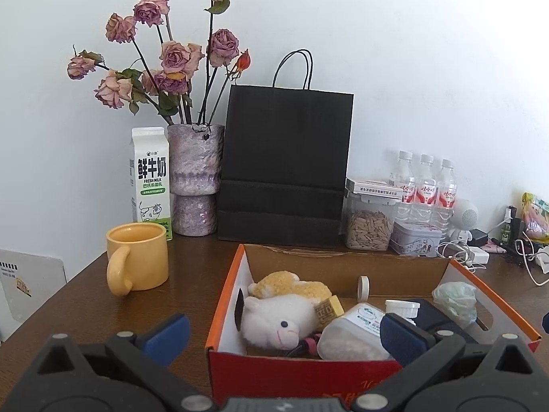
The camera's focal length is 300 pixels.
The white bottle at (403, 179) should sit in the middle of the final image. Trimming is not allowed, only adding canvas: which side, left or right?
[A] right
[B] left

[A] right

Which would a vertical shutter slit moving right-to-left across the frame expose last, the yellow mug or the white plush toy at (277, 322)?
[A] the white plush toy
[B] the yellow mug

[B] the yellow mug

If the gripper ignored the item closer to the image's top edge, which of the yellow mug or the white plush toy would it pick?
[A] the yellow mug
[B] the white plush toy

[B] the white plush toy

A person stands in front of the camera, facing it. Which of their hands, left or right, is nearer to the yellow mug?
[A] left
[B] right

[B] right

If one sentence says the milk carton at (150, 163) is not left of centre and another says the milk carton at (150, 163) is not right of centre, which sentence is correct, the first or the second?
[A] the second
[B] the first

[A] the second

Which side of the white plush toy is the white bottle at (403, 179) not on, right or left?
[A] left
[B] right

[A] left

